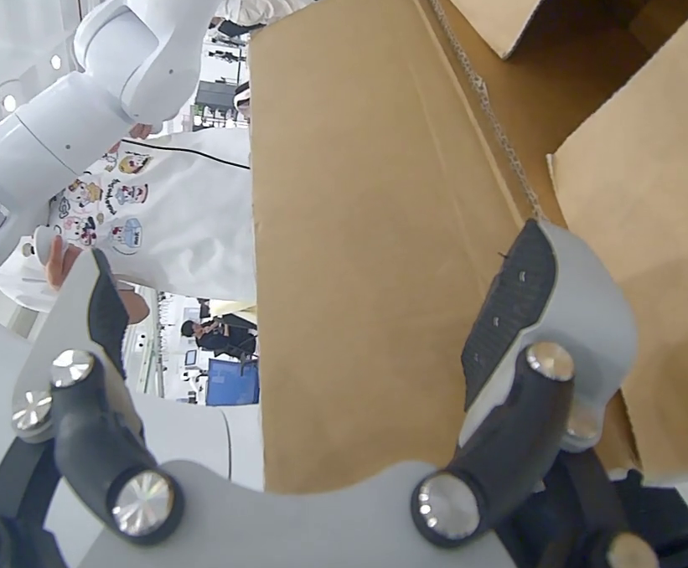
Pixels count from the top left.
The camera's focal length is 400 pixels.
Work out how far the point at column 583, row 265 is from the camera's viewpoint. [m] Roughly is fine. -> 0.09 m
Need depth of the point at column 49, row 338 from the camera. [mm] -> 85 mm
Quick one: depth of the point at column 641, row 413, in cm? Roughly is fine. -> 12 cm
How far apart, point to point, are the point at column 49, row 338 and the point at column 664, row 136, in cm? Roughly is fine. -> 17 cm
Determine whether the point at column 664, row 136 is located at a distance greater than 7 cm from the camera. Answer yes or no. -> yes
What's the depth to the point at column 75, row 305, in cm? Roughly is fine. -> 9 cm
